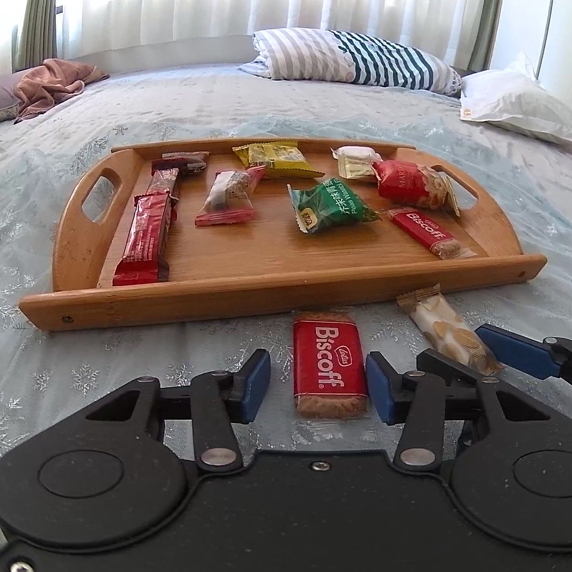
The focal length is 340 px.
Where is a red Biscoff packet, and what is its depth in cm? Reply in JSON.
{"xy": [329, 367], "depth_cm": 15.0}
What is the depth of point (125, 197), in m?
0.263
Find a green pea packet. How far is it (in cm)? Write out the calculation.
Location: (332, 207)
Edge pixels: (294, 211), (359, 197)
Span in pixels = sqrt((359 - 294)^2 + (211 - 197)^2) = 66 px
Actual span ≈ 5.1 cm
Depth = focal length * actual span / span in pixels = 340 * 5.1 / 66 = 26.3 cm
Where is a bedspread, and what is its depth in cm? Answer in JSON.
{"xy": [73, 354], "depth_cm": 14.7}
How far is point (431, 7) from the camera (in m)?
1.317
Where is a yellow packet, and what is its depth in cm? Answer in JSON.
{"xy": [277, 160], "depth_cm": 32.6}
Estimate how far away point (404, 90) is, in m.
1.142
